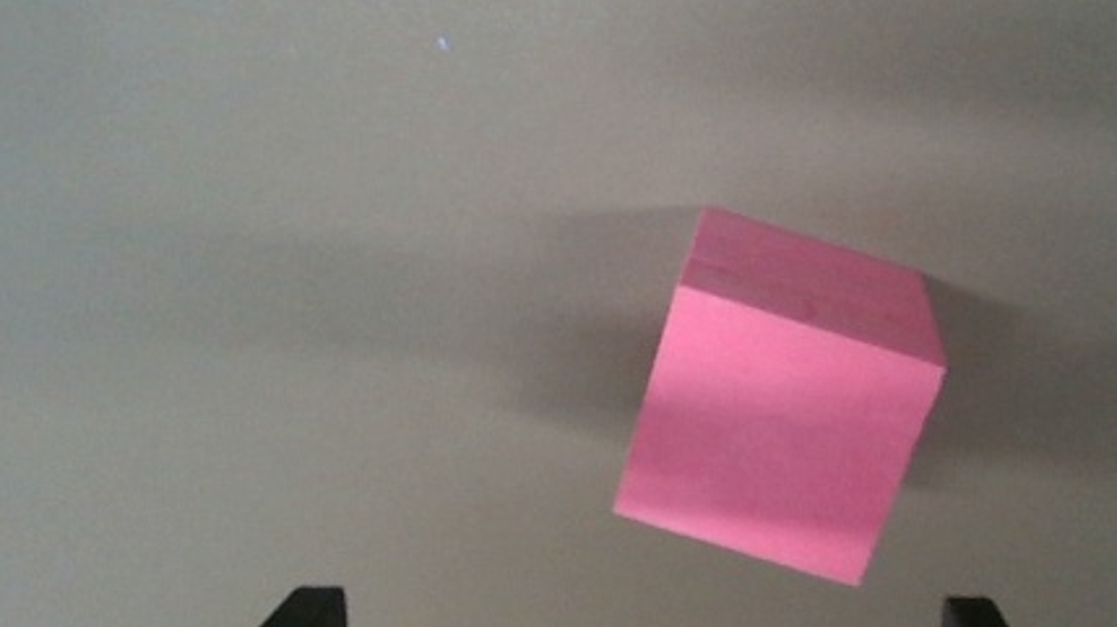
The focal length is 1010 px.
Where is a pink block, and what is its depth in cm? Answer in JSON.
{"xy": [795, 375], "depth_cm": 21.7}
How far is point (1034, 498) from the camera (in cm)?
28.5
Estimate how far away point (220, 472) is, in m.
0.309
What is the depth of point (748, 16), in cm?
24.7
